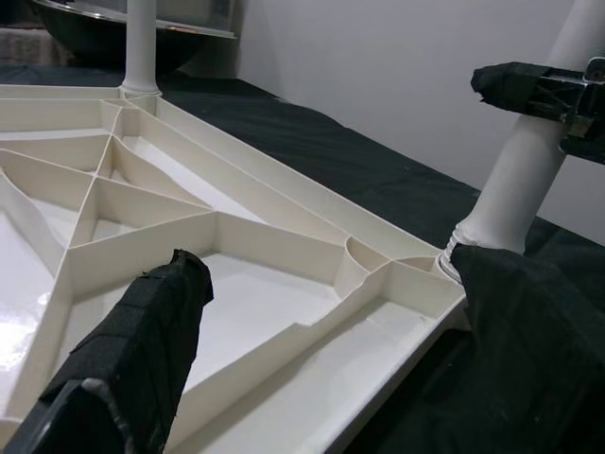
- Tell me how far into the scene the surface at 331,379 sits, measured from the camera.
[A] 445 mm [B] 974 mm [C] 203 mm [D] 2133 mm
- [C]
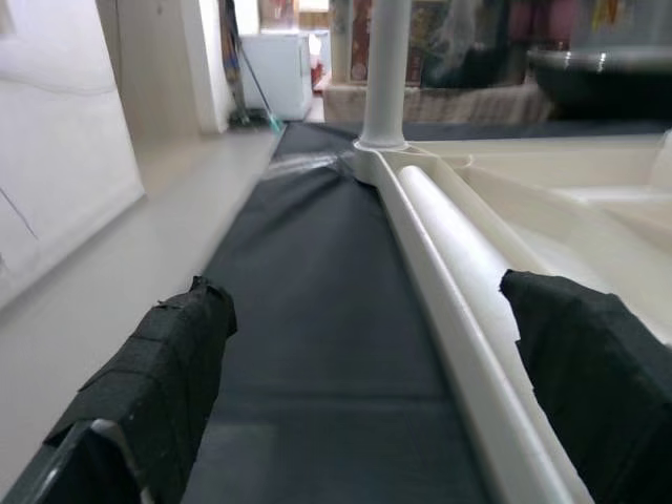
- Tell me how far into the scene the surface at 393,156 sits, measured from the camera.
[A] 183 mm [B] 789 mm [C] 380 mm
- [C]
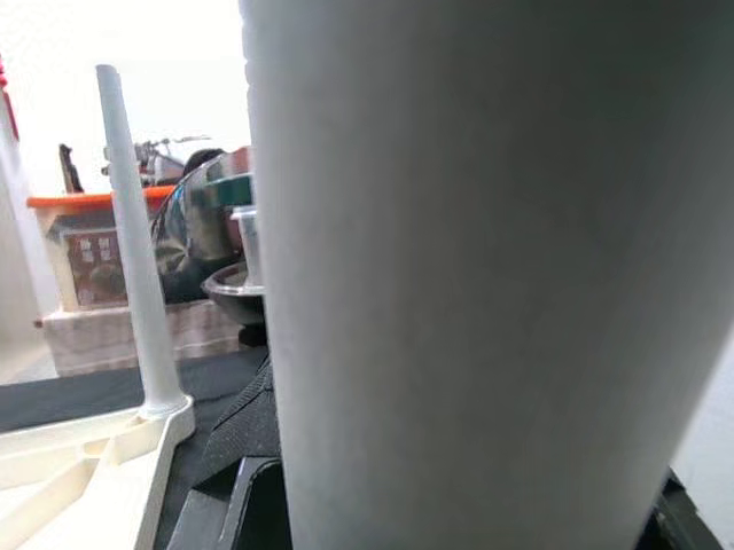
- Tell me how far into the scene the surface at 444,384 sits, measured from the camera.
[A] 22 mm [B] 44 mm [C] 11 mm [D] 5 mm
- [B]
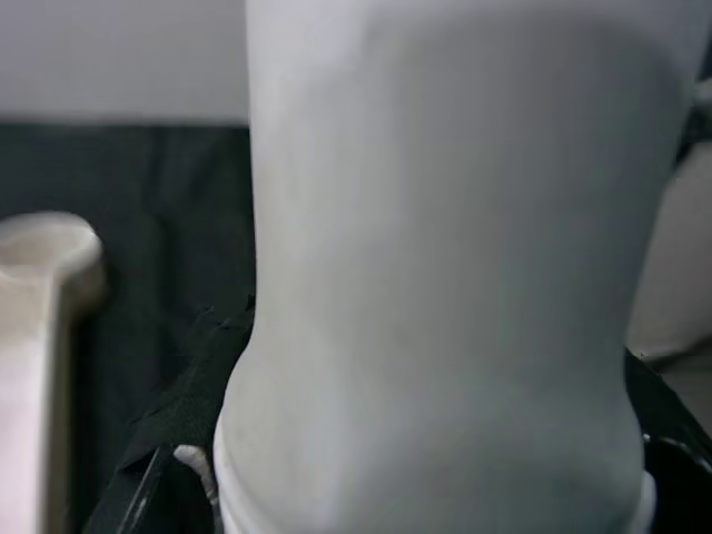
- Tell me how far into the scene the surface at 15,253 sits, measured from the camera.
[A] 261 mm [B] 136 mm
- [A]
